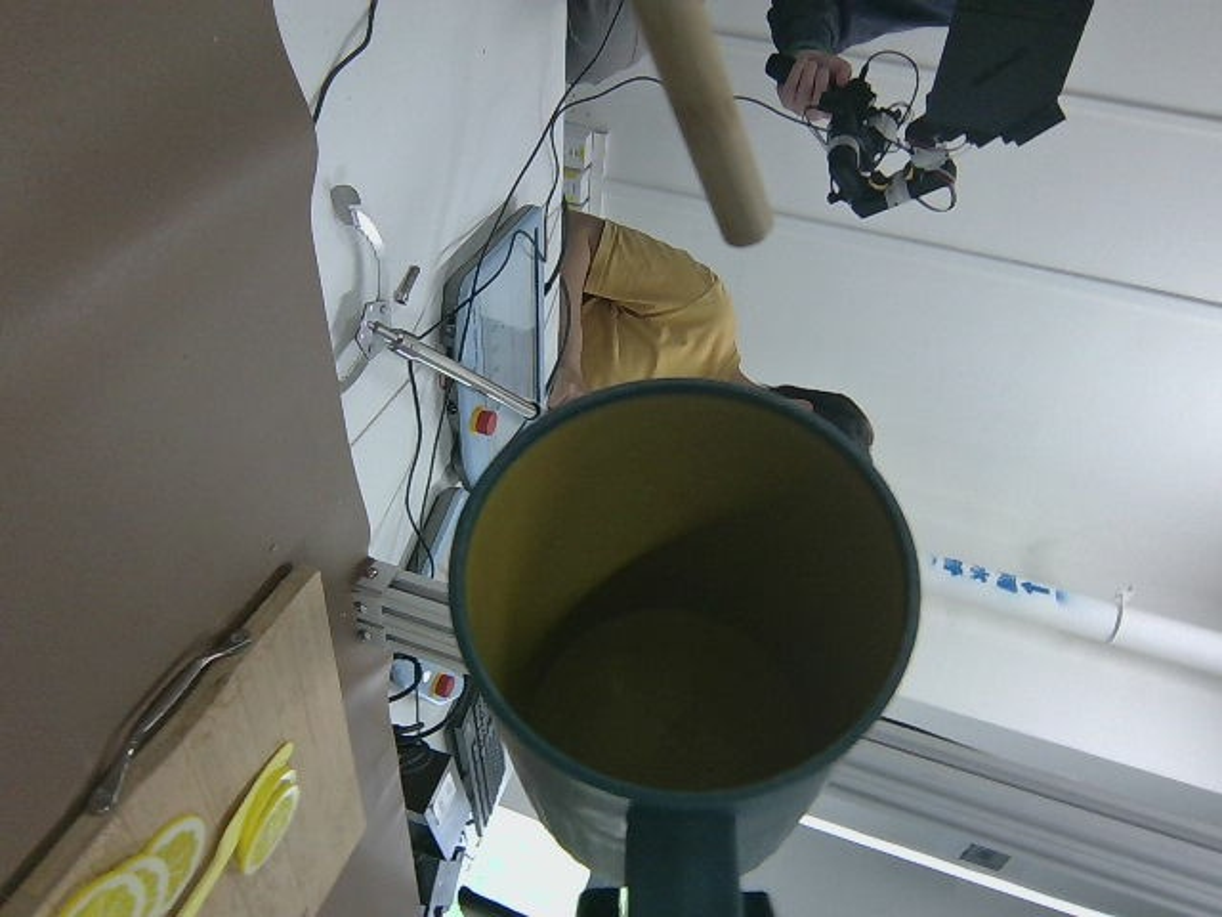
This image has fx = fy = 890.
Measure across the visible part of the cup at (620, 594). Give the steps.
True size ≈ 7.2 cm
Edge pixels: (473, 492), (845, 750)
Size in pixels = √((845 - 473)² + (750 - 492)²) = 453 px
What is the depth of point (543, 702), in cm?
20.4
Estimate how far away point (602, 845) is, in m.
0.146
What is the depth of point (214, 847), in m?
0.524
